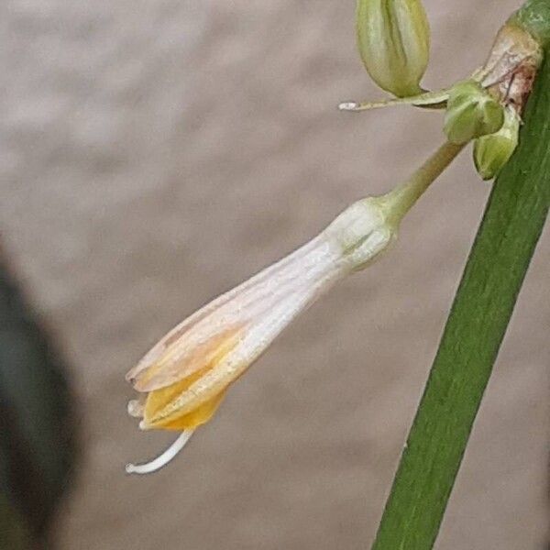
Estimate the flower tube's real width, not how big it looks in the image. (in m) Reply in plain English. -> Probably around 0.004 m.
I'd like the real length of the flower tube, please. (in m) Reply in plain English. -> Around 0.032 m long.
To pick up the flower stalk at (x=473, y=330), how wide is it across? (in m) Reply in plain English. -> Best guess: 0.004 m.
